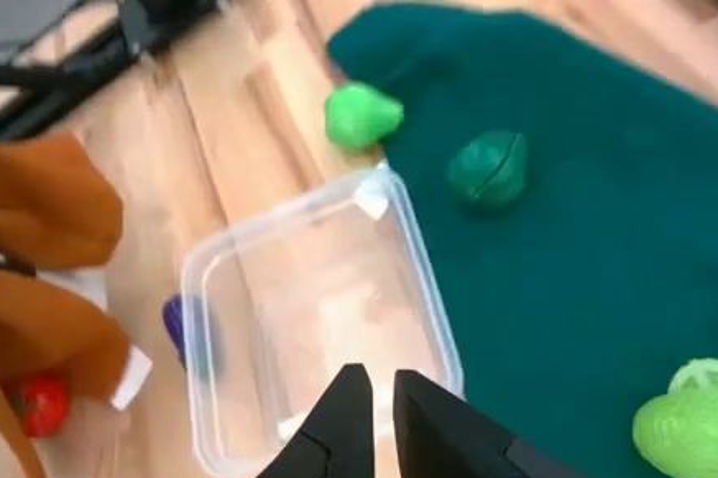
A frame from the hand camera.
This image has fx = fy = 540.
From the jaws, how far left or right is the dark green cloth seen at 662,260, in cm? Use a full sentence.

The left-right offset of the dark green cloth with respect to the end effector is 19.1 centimeters to the right.

How far does the light green toy seen at 713,432 sit to either side of the jaws, in cm? Use a full sentence.

The sideways correction needed to align the end effector with the light green toy seen at 713,432 is 17.3 centimeters to the right.

What is the depth gap between the gripper fingertips and the dark green cloth, along the approach direction only, in cm? Use a full sentence.

The fingertips would draw level with the dark green cloth after a forward move of 20.7 centimeters.

Estimate the distance between the camera and the light green toy seen at 713,432. Report lengths in cm. Use a full sentence.

The range from the camera to the light green toy seen at 713,432 is 24.8 centimeters.

As seen by the hand camera, should the hand move up or down to line up on the light green toy seen at 713,432? Use a full sentence.

Judging by the wrist camera, the tool tip reaches alignment with the light green toy seen at 713,432 by moving down.

